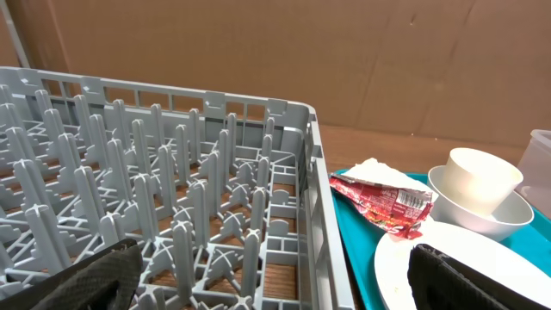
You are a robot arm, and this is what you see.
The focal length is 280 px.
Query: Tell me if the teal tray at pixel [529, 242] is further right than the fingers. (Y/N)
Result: Y
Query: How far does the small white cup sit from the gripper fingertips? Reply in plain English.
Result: Around 31.6 cm to the small white cup.
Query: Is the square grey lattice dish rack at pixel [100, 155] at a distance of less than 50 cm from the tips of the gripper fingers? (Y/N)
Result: Y
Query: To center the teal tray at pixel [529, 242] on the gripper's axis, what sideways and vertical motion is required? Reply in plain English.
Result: Move the gripper 32.7 cm right and 18.6 cm down.
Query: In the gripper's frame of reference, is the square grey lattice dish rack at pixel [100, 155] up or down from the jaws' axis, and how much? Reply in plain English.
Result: Go 9.0 cm down.
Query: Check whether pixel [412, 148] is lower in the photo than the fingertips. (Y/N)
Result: N.
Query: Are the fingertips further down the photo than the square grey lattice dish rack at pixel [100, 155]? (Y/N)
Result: Y.
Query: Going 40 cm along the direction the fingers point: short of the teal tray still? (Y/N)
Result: N
